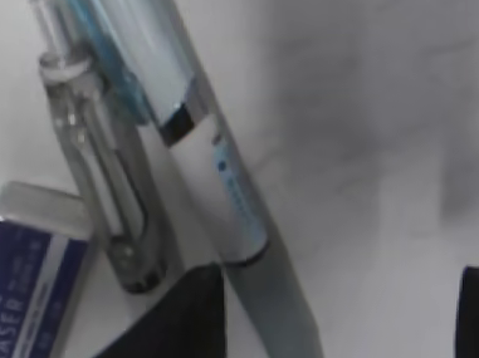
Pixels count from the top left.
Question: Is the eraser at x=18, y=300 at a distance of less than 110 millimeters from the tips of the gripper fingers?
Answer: yes

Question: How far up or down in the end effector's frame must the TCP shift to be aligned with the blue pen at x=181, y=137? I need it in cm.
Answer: up 3.1

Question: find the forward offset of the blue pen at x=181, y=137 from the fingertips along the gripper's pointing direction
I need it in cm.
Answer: 2.2

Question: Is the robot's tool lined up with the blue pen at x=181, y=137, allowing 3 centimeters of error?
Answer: no

